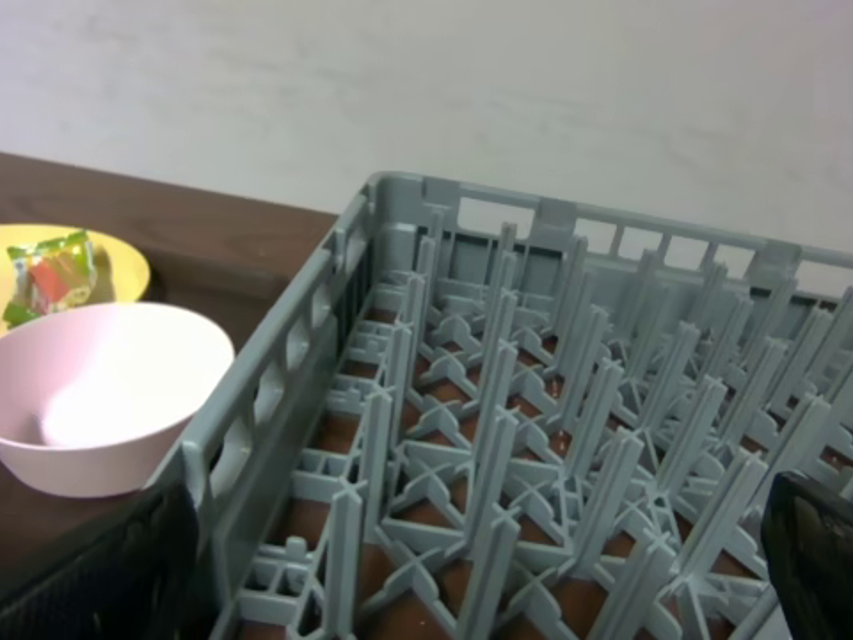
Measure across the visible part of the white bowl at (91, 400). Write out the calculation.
Actual size ≈ 11.2 cm
Opposite edges: (16, 477), (143, 302)
Size in pixels = √((143 − 16)² + (477 − 302)²) = 216 px
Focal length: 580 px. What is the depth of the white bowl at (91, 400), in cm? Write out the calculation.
Depth = focal length × actual size / size in pixels = 580 × 11.2 / 216 = 30.1 cm
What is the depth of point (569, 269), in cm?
45.4
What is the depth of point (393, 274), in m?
0.487
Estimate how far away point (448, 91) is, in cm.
54.5
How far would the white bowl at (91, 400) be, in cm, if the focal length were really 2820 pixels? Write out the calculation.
Depth = focal length × actual size / size in pixels = 2820 × 11.2 / 216 = 146.2 cm
